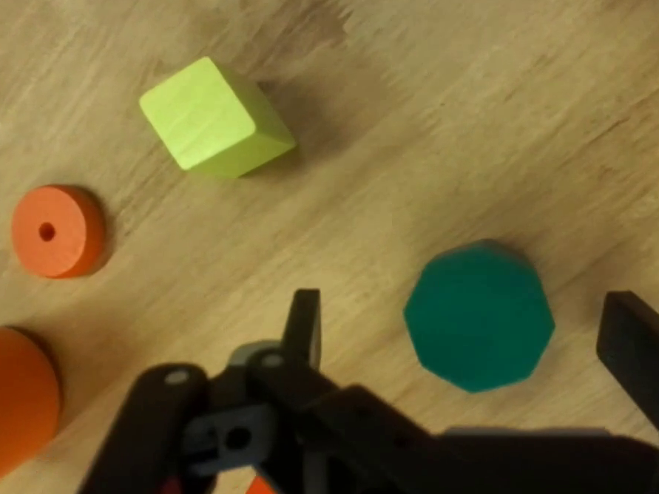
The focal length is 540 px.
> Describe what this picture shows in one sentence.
A black gripper is above a wooden surface with a dark green octagonal piece, a lime cube and some orange round pieces on it.
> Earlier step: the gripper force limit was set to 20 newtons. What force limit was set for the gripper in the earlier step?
20 newtons
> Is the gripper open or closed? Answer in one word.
Open
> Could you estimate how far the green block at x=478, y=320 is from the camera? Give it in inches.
around 5.4 inches
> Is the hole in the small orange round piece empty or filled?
It looks empty
